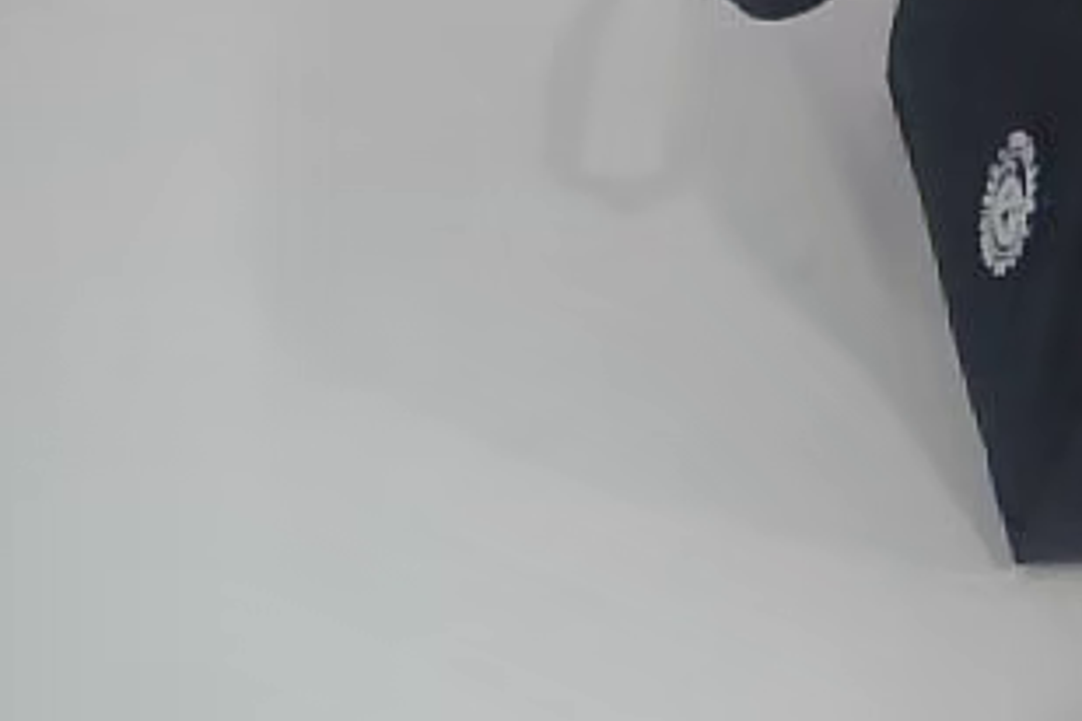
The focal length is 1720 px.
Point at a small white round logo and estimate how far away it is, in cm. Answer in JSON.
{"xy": [1010, 183], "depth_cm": 42.8}
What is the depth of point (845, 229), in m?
0.522
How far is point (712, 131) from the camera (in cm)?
55.5
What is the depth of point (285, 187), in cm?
56.1
